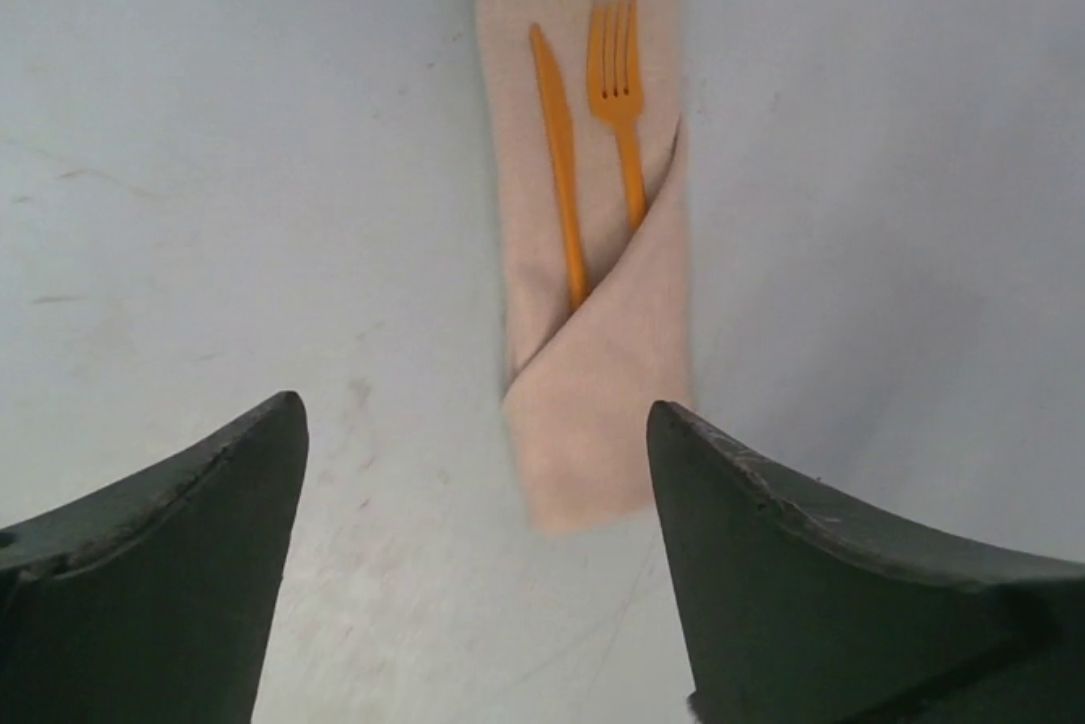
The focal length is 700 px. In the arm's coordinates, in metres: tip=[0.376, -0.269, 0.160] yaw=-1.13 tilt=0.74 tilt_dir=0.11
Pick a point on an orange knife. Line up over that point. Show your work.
Orange knife: at (549, 75)
Spot straight below the gripper: (371, 316)
Gap right in the image: about 0.071 m
Gap up in the image: about 0.096 m
Image right, in the arm's axes = (cos(yaw), sin(yaw)) = (cos(-1.13), sin(-1.13)) = (0.427, -0.904)
Image up, in the arm's axes = (-sin(yaw), cos(yaw)) = (0.904, 0.427)
Move = gap right * image right + gap up * image up = 0.071 * (0.427, -0.904) + 0.096 * (0.904, 0.427) = (0.117, -0.023) m
Target = tip + move = (0.376, -0.269) + (0.117, -0.023) = (0.493, -0.292) m
Distance to move = sqrt(0.117^2 + (-0.023)^2) = 0.119 m
Lined up to begin with (within 0.02 m)? 0.119 >= 0.02, so no
